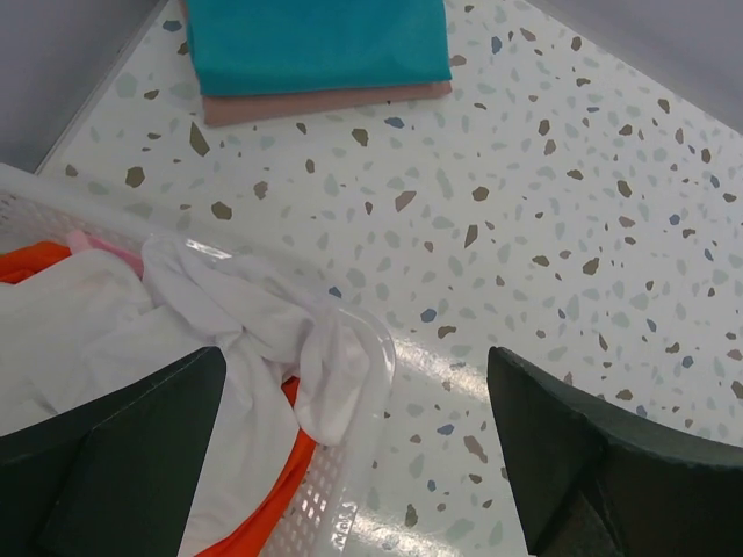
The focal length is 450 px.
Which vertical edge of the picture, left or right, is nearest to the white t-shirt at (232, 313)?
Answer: left
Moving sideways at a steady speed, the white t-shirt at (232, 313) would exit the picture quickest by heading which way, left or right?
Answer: left
